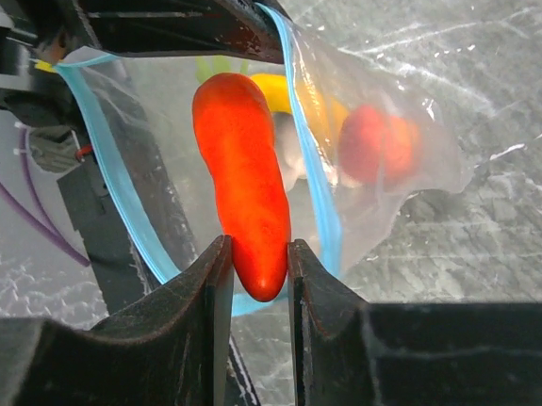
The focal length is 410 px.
Is the orange carrot small enough across to fit a 4 cm opening?
yes
